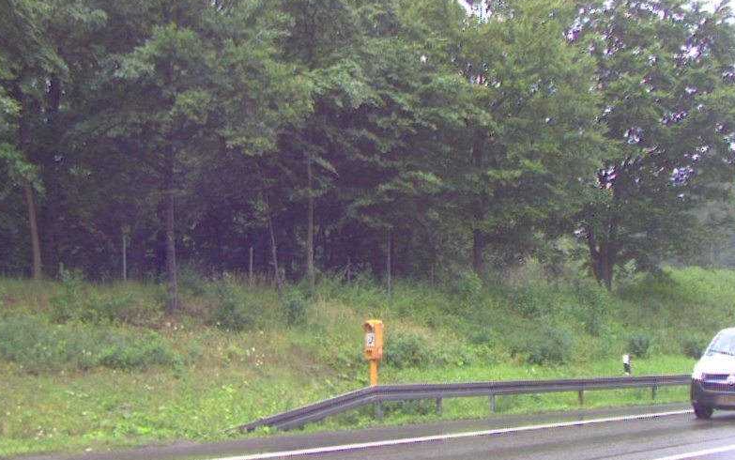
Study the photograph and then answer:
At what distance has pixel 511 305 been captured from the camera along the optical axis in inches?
1380

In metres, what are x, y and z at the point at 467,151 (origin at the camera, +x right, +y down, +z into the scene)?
(3.21, -2.50, 33.70)

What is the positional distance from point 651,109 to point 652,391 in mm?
14384

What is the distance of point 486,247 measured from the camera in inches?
1684

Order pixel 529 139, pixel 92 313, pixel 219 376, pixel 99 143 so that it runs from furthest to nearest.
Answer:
pixel 529 139 > pixel 99 143 > pixel 92 313 > pixel 219 376

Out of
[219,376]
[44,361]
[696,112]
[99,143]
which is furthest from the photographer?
[696,112]

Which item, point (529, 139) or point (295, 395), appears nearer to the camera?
point (295, 395)

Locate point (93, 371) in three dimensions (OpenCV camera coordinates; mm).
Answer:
(-5004, 2470, 16542)

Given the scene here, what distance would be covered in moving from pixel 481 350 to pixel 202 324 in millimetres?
8790

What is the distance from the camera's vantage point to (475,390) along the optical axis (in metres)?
20.9

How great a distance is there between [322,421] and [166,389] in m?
2.95

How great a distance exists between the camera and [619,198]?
41.5 metres

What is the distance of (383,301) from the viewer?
94.5 ft

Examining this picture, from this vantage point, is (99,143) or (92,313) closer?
(92,313)

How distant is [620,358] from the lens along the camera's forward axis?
31.6 metres

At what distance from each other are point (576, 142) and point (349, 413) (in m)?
17.6

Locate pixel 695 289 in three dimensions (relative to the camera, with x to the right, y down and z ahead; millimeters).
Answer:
(15160, 2923, 48874)

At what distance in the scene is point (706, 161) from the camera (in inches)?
1739

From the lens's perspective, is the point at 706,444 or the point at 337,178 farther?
the point at 337,178

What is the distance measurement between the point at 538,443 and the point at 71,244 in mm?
23103

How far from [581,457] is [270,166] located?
17.3 metres

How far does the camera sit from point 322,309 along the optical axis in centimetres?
2519

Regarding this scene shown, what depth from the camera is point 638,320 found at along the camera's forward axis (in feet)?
130
